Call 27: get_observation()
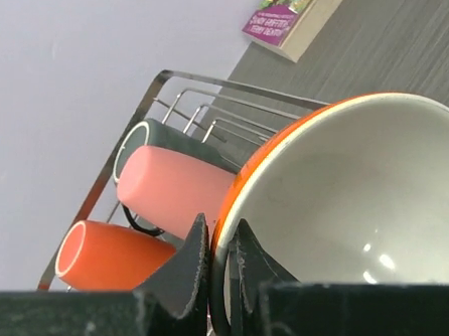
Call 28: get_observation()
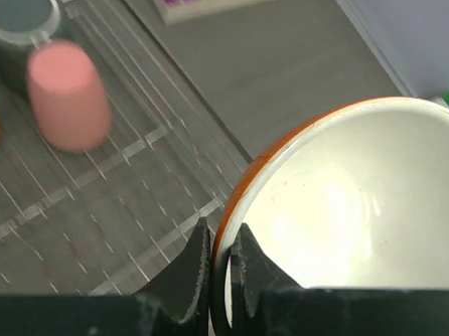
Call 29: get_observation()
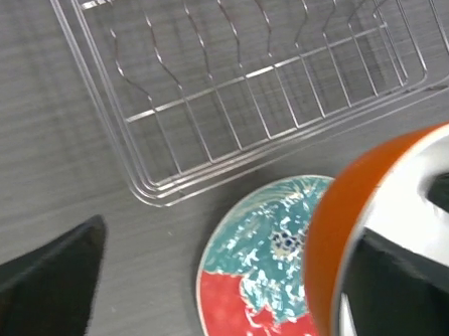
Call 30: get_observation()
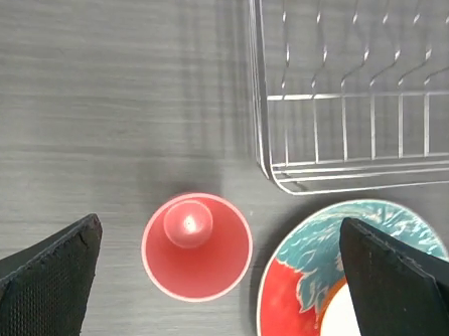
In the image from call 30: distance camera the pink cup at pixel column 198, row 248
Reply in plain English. Looks like 369 millimeters.
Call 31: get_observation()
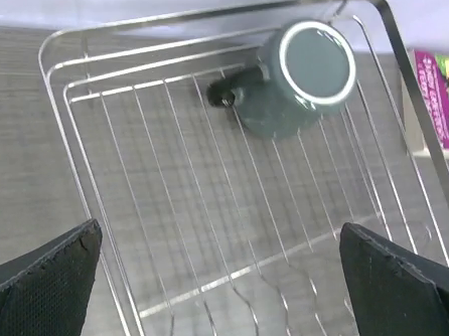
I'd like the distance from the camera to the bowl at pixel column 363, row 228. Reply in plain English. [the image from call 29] It's about 123 millimeters away.
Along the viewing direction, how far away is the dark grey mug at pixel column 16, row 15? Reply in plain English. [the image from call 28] The dark grey mug at pixel column 16, row 15 sits about 382 millimeters away.
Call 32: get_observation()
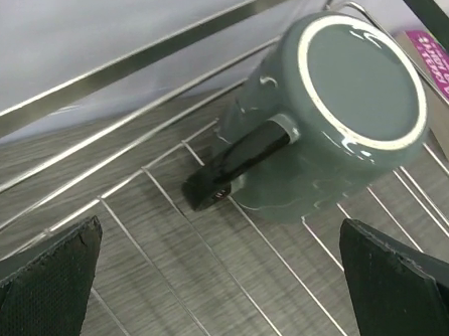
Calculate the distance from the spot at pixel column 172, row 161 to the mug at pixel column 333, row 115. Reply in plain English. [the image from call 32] roughly 122 millimeters
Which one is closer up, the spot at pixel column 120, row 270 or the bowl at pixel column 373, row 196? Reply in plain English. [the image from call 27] The bowl at pixel column 373, row 196.
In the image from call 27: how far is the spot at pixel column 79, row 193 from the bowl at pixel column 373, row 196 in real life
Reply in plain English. That's roughly 481 millimeters.
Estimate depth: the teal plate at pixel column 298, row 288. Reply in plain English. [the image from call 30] 389 millimeters.
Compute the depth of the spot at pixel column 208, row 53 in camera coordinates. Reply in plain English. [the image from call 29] Its depth is about 394 millimeters.
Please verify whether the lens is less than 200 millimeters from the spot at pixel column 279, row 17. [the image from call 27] no
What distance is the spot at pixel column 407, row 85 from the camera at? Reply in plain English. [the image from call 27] Close to 323 millimeters.
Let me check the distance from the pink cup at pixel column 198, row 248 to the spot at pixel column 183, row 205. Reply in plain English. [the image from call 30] The distance is about 42 millimeters.
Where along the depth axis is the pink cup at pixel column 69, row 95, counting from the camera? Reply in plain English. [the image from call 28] 358 millimeters from the camera.
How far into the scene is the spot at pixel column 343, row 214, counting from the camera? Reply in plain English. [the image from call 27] Estimated at 173 millimeters.
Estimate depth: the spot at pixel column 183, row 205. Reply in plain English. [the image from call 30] Close to 370 millimeters.
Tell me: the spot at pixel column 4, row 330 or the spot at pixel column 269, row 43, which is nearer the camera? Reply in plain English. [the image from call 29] The closer one is the spot at pixel column 4, row 330.
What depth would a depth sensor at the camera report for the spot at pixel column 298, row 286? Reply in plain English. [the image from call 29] 383 millimeters.
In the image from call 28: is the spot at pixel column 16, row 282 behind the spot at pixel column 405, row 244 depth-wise yes
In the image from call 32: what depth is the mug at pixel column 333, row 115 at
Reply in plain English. Somewhere near 163 millimeters.
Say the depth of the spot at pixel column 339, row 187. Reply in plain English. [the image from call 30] The camera is 405 millimeters from the spot at pixel column 339, row 187.
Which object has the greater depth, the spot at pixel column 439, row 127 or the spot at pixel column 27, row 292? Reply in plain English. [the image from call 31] The spot at pixel column 439, row 127 is farther.
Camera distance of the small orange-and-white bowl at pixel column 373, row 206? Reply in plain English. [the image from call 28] Maybe 171 millimeters.
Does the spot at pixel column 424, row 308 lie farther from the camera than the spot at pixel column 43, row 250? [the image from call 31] no
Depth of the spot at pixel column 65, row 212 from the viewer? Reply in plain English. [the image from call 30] Somewhere near 364 millimeters.
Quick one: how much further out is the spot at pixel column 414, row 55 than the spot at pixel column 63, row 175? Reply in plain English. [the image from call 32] Depth difference is 137 millimeters.
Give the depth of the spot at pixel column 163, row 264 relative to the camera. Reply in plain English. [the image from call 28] I'd estimate 455 millimeters.
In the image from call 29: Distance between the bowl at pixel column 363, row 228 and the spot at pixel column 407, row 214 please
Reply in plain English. 71 millimeters
